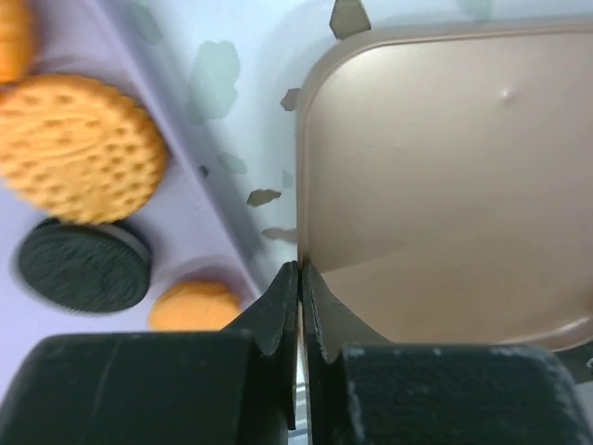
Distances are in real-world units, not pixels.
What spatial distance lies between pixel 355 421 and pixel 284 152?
0.109 meters

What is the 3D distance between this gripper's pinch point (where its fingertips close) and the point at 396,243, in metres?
0.044

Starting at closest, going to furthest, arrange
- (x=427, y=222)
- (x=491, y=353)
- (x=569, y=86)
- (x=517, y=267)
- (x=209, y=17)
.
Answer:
(x=491, y=353), (x=209, y=17), (x=569, y=86), (x=427, y=222), (x=517, y=267)

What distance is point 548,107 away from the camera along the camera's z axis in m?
0.128

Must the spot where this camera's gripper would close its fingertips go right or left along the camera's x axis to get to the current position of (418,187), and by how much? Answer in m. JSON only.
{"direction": "right", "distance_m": 0.046}

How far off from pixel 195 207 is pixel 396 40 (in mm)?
88

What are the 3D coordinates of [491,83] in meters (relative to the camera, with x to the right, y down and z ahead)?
(0.062, -0.048, 0.120)

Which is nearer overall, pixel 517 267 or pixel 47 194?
pixel 47 194

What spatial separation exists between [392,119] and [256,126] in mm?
46

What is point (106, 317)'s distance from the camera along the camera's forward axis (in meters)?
0.167

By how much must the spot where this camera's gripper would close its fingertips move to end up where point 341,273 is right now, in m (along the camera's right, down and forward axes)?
(0.018, 0.002, 0.014)

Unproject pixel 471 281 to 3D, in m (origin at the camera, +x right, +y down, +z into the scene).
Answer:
(0.084, 0.026, 0.181)

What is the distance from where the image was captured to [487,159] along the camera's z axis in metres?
0.139

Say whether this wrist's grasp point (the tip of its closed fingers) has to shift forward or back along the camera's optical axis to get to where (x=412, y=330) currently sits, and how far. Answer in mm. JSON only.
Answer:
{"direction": "forward", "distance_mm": 49}

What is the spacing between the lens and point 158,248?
0.145 m

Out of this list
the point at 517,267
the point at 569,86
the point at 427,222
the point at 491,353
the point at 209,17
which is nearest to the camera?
the point at 491,353

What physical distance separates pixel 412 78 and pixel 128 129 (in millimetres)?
88

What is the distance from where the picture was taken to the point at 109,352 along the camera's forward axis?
33mm

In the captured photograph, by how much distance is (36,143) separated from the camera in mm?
104

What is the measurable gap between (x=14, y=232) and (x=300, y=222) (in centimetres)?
10.5

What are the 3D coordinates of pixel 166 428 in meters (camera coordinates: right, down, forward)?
(-0.011, 0.016, 0.029)

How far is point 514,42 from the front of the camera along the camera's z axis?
0.368ft

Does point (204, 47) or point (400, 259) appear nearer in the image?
point (204, 47)

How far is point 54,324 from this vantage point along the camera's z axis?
0.544 ft

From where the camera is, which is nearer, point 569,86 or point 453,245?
point 569,86

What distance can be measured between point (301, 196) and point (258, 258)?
0.041 meters

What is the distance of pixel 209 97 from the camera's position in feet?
0.377
